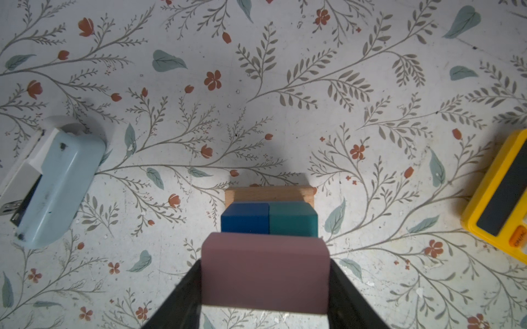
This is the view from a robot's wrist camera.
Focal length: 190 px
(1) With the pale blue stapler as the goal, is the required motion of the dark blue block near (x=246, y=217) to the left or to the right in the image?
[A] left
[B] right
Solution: A
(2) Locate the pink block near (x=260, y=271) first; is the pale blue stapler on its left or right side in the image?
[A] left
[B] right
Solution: A
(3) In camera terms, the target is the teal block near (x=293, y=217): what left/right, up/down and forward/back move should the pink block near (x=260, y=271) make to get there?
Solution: right 0.7in, up 0.7in, forward 0.9in
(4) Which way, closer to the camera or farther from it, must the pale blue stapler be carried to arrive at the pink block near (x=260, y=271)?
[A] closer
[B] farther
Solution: A
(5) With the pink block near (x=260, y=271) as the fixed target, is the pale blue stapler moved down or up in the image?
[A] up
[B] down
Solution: B
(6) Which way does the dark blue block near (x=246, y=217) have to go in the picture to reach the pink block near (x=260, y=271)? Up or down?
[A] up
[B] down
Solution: B
